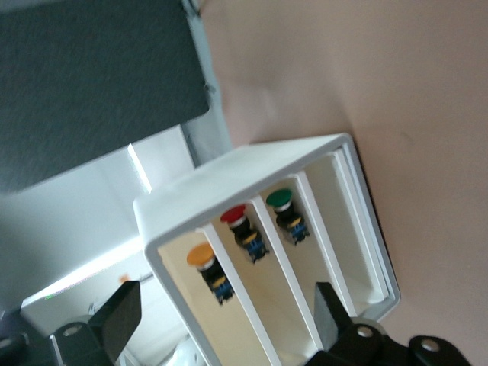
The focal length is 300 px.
Input: Does a move to the right take the gripper toward the green-capped button @ column 288, row 210? Answer in JSON.
Output: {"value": true}
Input: Looking at this image, if the gripper moves 500 mm forward, will the fingertips stop short of the green-capped button @ column 288, row 210? Answer in JSON.
Output: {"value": false}
Input: is the red-capped button @ column 243, row 228 close enough for the fingertips if they can only reach 540 mm? Answer in JSON.
Output: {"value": true}
